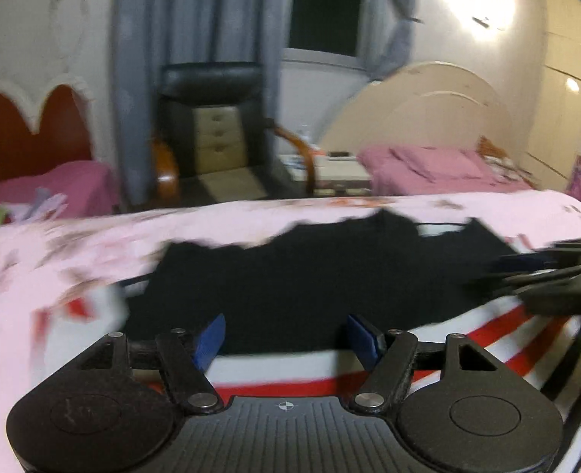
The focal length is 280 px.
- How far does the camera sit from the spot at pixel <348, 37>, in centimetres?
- 128.6 centimetres, roughly.
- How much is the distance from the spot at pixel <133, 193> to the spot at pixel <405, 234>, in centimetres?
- Around 133.9 centimetres, point to point.
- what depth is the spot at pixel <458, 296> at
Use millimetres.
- That's 191 millimetres.
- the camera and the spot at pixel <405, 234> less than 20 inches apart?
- yes
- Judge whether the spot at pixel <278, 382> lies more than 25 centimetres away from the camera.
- no
